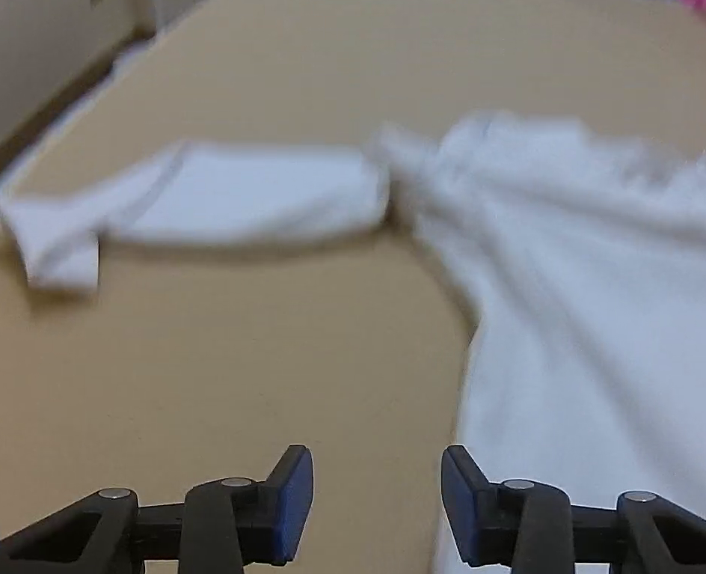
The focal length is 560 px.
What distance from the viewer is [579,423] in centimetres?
27.3

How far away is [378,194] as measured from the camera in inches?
15.83

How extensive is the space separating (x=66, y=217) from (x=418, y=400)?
27.0 cm

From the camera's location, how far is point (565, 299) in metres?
0.340

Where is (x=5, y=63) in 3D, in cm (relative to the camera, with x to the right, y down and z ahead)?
(-112.0, -73.2, 143.7)

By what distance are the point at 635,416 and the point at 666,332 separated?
8.2cm

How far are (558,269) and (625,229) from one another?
84 mm

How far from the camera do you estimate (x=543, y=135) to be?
1.570 ft

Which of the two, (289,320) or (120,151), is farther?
(120,151)

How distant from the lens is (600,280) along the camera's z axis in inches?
13.79

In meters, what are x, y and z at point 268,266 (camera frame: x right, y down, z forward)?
(-0.055, -0.013, 0.356)

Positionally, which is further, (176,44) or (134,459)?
(176,44)

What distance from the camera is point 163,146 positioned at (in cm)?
55.6

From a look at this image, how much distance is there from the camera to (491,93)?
0.664 meters

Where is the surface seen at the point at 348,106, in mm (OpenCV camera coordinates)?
(-6, -208, 620)

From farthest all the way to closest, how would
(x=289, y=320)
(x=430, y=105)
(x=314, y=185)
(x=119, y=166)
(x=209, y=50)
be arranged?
(x=209, y=50) > (x=430, y=105) > (x=119, y=166) > (x=314, y=185) > (x=289, y=320)

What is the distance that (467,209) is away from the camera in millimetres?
389

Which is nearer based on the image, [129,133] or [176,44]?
[129,133]

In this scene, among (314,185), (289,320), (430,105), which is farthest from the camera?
(430,105)

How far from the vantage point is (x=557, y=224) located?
0.384 metres

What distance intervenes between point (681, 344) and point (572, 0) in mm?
1106

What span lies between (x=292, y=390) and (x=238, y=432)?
37 millimetres

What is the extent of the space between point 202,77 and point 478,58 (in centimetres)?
39.1
